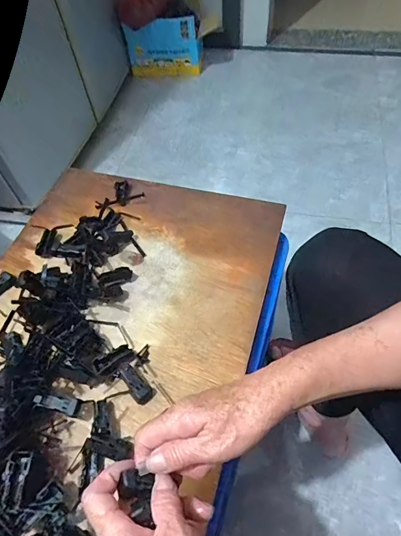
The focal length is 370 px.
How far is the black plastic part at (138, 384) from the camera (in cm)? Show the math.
Opposite edges: (122, 365), (149, 401)
Actual span: about 5.4 cm
Span in the image = sqrt((149 - 122)^2 + (401 - 365)^2) = 45 px
Depth = focal length * actual span / span in the image = 370 * 5.4 / 45 = 44.4 cm
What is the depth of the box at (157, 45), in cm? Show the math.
Opposite edges: (126, 45), (203, 45)
Actual span: about 29.2 cm
Span in the image = 203 - 126 = 77 px
Depth = focal length * actual span / span in the image = 370 * 29.2 / 77 = 140.3 cm
